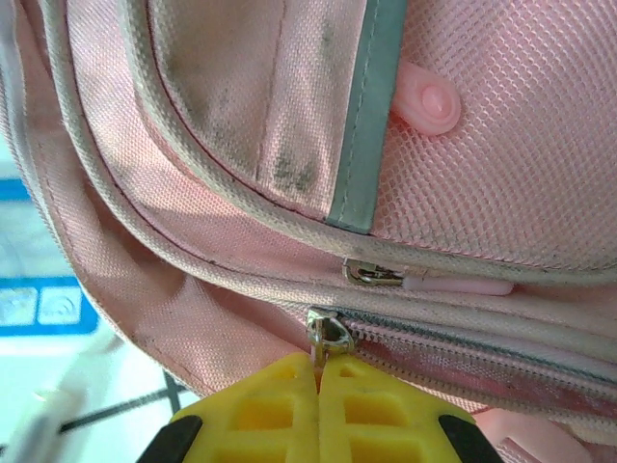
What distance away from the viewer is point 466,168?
78mm

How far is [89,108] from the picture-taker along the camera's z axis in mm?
89

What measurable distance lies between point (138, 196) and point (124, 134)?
0.048ft

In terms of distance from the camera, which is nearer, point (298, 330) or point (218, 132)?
point (218, 132)

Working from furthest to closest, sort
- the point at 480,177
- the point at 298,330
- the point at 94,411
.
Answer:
the point at 94,411 → the point at 298,330 → the point at 480,177

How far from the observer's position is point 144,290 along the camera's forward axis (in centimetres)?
10.2

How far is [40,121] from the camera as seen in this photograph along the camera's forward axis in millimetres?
94

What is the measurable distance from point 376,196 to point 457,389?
0.167 ft

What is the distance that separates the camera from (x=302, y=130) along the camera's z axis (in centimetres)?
8.0

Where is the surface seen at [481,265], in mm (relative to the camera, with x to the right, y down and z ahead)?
(36, 6, 79)

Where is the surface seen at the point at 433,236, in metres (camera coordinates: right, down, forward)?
(0.026, 0.000, 0.079)

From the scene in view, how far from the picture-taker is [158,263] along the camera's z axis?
0.103 m

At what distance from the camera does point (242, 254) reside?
0.299 feet

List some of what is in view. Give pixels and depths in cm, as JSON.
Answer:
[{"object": "bag", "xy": [193, 289], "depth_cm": 10.5}, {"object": "zipper slider", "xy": [328, 333], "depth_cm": 8.8}]

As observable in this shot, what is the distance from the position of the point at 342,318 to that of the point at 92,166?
0.070m

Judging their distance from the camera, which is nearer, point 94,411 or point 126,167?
point 126,167

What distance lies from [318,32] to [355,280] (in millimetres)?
53

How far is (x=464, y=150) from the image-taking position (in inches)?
3.06
